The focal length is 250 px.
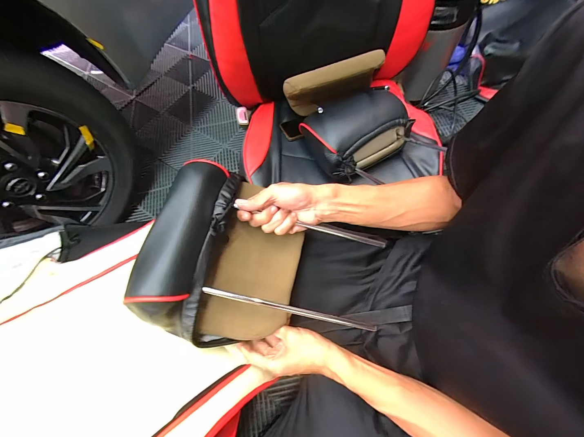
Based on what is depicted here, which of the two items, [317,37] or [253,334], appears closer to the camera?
[253,334]

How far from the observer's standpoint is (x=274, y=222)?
38.3cm

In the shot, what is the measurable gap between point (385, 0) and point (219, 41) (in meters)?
0.424

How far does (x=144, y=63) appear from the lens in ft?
4.090

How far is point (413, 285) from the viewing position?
449 mm

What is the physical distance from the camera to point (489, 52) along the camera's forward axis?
100.4cm

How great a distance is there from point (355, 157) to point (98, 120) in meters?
0.767

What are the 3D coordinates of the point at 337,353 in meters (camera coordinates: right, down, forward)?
(0.066, 0.194, 0.360)

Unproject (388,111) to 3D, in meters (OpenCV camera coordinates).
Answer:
(0.221, -0.244, 0.571)

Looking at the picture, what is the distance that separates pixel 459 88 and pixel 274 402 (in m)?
1.392

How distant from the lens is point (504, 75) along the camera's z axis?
3.442 ft

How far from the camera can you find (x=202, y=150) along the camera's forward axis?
3.496 feet

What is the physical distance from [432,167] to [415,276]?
0.315 metres

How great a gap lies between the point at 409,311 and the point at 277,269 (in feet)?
0.740

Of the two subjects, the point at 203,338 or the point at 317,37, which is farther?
the point at 317,37

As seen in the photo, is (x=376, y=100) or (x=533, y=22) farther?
(x=533, y=22)

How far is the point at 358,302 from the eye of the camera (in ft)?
1.550

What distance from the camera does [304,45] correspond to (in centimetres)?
66.1

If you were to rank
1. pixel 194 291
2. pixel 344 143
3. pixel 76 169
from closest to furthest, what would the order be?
1. pixel 194 291
2. pixel 344 143
3. pixel 76 169

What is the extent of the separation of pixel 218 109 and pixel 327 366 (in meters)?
1.155

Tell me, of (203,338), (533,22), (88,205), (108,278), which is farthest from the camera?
(533,22)

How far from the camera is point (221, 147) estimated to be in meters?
1.064

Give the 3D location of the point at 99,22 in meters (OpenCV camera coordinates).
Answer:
(-0.805, -0.820, 1.046)
